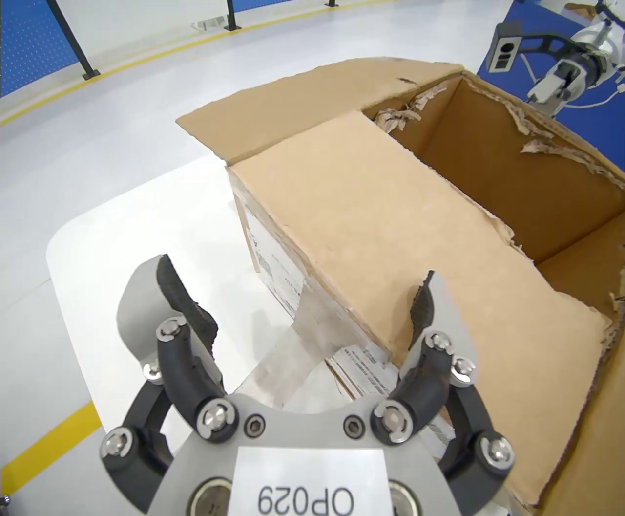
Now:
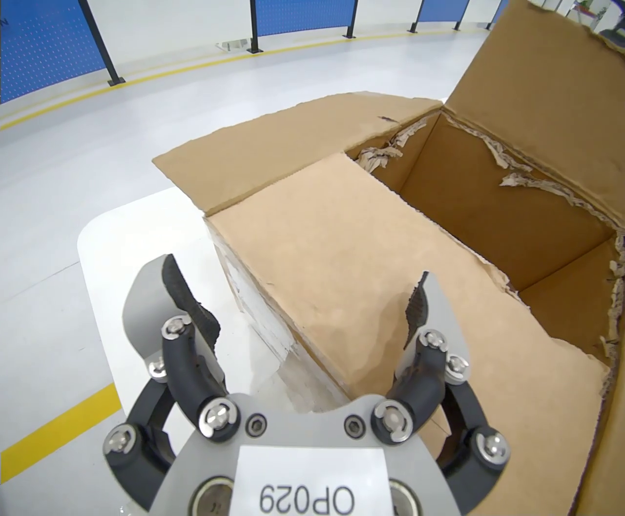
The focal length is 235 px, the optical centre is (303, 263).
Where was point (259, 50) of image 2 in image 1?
[236, 26]
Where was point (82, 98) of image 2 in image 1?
[58, 96]
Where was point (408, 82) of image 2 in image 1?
[397, 51]
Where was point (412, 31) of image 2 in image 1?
out of view
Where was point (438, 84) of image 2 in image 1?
[428, 50]
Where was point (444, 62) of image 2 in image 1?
[434, 27]
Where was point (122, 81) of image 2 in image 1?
[97, 73]
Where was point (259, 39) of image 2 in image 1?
[236, 15]
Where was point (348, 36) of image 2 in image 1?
[331, 4]
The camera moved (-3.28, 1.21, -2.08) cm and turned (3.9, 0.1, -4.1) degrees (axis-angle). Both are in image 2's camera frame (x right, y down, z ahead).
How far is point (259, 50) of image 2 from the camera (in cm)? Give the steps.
Match in image 1: (236, 26)
Lens distortion: too large to triangulate
Depth by eye ≈ 233.8 cm
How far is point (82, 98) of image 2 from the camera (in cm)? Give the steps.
Match in image 1: (58, 96)
Lens distortion: too large to triangulate
Depth by eye ≈ 171.2 cm
